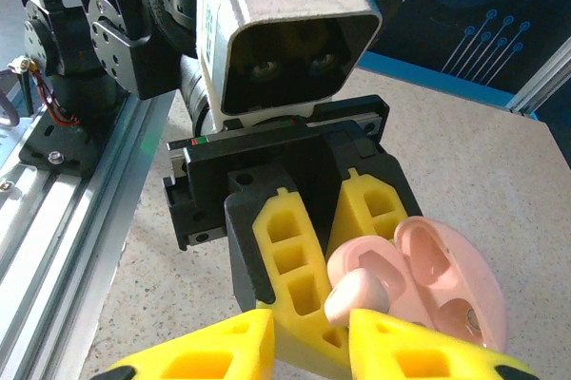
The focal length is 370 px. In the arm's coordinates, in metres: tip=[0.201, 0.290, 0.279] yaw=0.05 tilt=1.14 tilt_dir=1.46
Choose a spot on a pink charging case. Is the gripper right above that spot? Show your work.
Pink charging case: at (428, 279)
Going straight down, the gripper lands at: (291, 345)
Offset right in the picture ≈ 0.037 m
Offset up in the picture ≈ 0.017 m
Picture right, in the arm's axes = (cos(yaw), sin(yaw)) = (cos(0.05), sin(0.05)) = (0.999, 0.050)
Picture up, in the arm's axes = (-sin(yaw), cos(yaw)) = (-0.050, 0.999)
Move = offset right × picture right + offset up × picture up = 0.037 × (0.999, 0.050) + 0.017 × (-0.050, 0.999) = (0.036, 0.019) m
New position = tip + move = (0.201, 0.290) + (0.036, 0.019) = (0.237, 0.309) m
Length of the move = √(0.036² + 0.019²) = 0.041 m
Lined up (within 0.02 m)? 0.041 ≥ 0.02, so no
